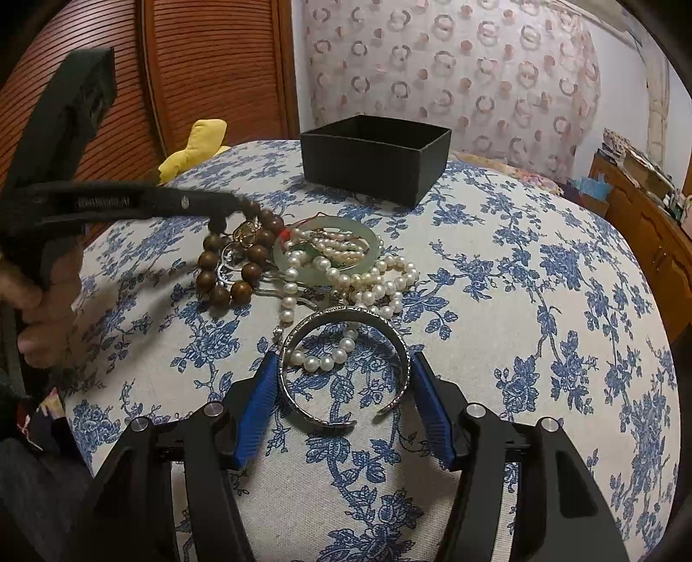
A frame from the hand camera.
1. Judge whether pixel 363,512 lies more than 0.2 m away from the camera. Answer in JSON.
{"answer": false}
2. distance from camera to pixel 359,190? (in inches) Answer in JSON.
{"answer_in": 9.7}
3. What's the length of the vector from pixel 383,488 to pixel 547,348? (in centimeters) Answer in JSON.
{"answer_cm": 12.3}
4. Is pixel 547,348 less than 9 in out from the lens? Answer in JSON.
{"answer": true}
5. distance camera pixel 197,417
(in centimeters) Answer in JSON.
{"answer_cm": 6.7}
